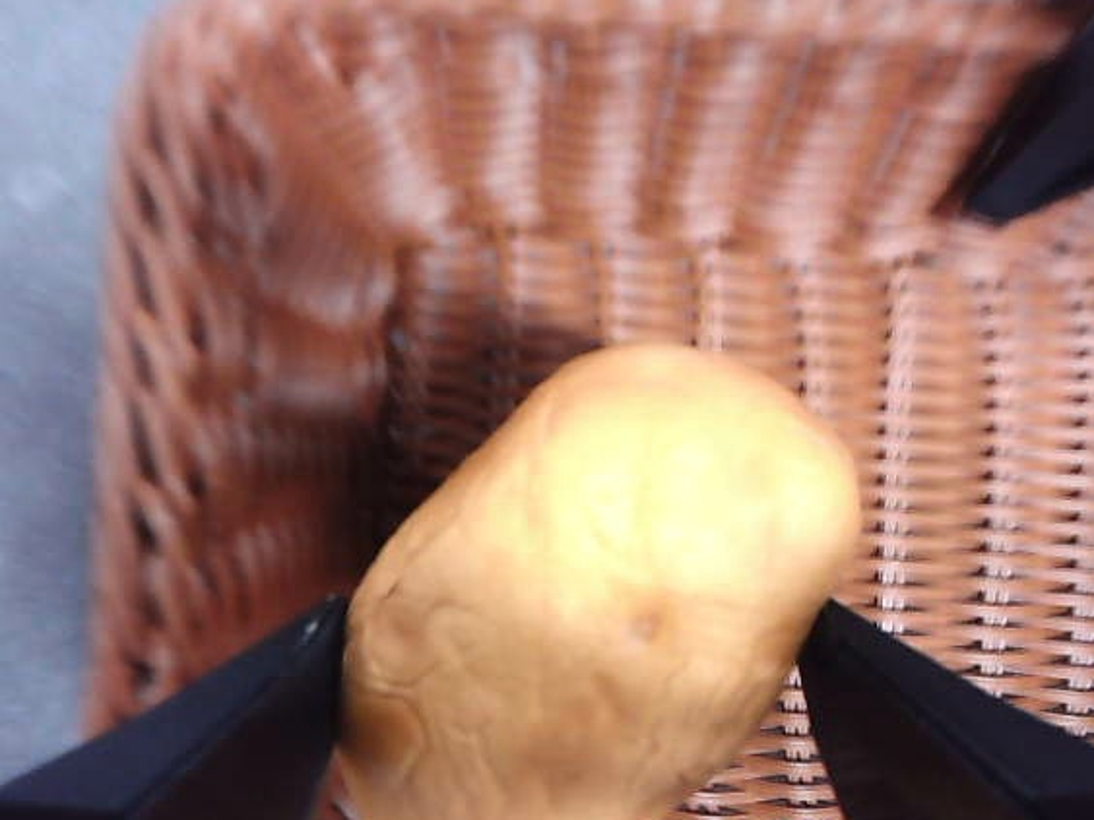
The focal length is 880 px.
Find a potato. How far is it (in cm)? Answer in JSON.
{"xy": [579, 629], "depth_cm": 10.1}
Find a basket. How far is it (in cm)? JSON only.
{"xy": [664, 144], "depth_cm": 19.3}
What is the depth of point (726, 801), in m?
0.21
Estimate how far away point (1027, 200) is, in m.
0.19
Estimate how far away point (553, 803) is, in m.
0.11
